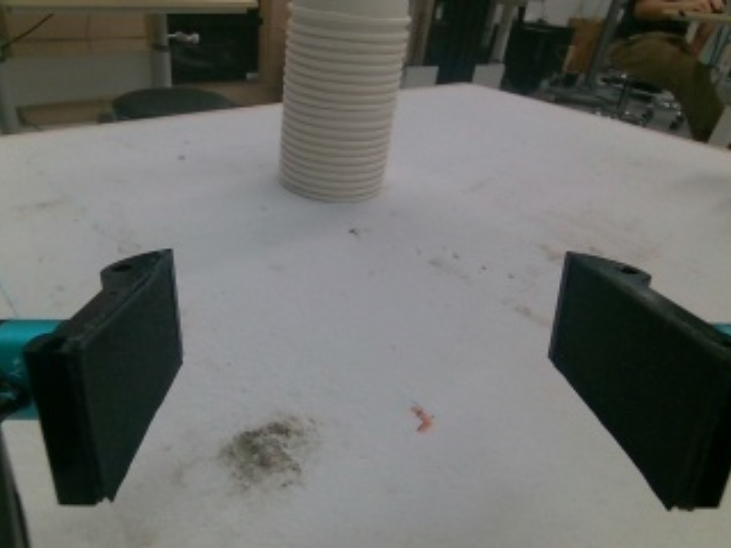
What's the range from the camera to pixel (x=624, y=147)? ~53.9 cm
What depth does the camera see pixel (x=10, y=197) at? ~25.7 cm
Which is farther out, pixel (x=341, y=323) or pixel (x=531, y=179)? pixel (x=531, y=179)
Tell me how far into the scene pixel (x=51, y=144) sits, measured from the camera. ~33.6 cm
Check: pixel (x=421, y=74) nearer than 500 cm to camera? yes
Distance of pixel (x=26, y=60) from the lens? ~147.0 cm
Estimate how far pixel (x=51, y=144) lies from pixel (x=624, y=147) in the physical scene. ~53.7 cm
